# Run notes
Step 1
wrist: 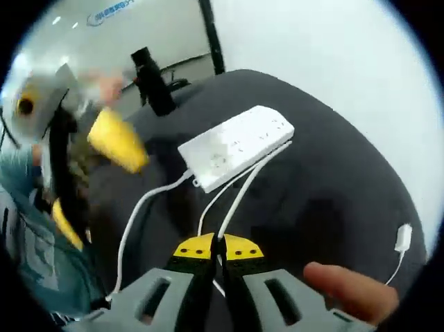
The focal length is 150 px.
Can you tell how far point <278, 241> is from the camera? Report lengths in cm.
16.7cm
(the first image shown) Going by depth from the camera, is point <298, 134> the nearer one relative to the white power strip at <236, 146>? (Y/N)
N
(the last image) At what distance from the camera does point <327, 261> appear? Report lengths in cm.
13.1cm
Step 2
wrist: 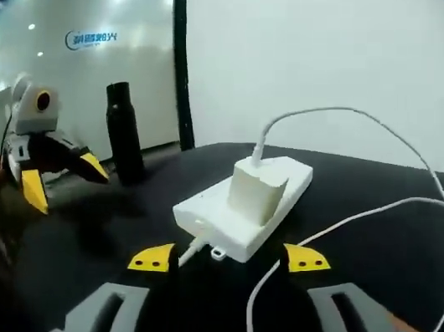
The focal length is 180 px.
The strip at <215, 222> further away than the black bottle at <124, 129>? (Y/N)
N
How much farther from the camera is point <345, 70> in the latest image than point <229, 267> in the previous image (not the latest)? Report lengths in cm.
25.3cm
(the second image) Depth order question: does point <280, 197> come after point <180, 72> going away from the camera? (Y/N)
N
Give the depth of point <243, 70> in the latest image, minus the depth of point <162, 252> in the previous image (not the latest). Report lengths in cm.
36.4cm
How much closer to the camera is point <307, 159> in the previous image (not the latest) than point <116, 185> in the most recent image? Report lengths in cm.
11.0cm
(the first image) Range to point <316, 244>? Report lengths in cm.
15.1cm
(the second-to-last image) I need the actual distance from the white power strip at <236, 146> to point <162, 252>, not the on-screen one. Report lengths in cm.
20.1cm
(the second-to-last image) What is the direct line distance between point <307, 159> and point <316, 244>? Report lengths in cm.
15.1cm
